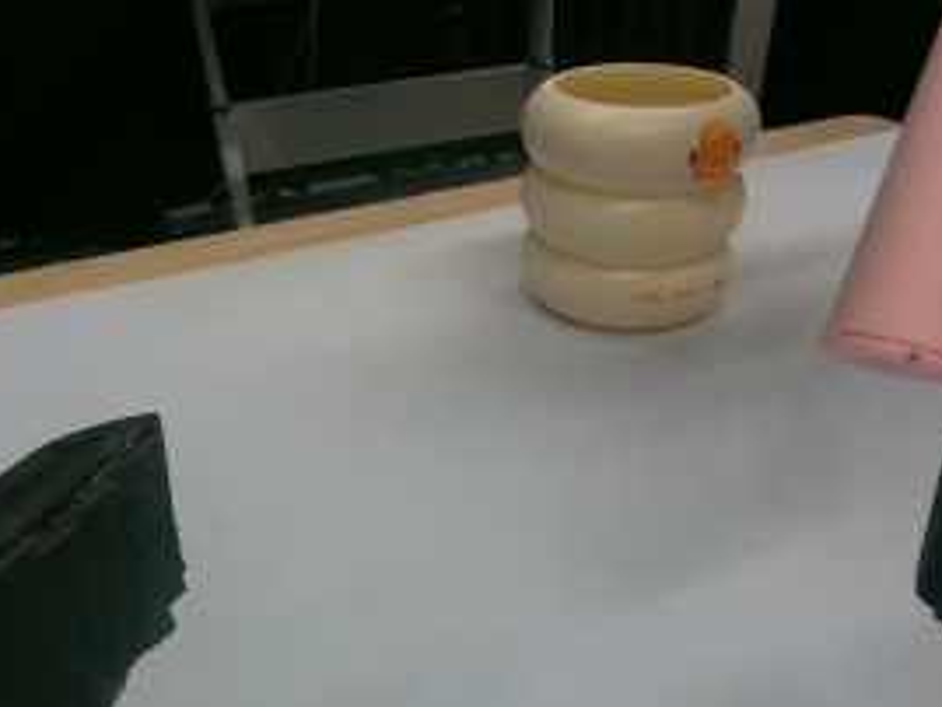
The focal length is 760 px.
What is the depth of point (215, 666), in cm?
21.4
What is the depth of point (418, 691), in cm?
20.7
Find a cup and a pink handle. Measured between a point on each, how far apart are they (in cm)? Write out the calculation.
Cup: at (639, 131), depth ≈ 30.1 cm
Pink handle: at (905, 299), depth ≈ 16.9 cm
Offset across the image ≈ 9.3 cm
Depth offset = 30.1 − 16.9 = 13.2 cm
Straight-line distance = √(offset across the image² + depth offset²) = √(9.3² + 13.2²) = 16.1 cm
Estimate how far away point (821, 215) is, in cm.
46.4
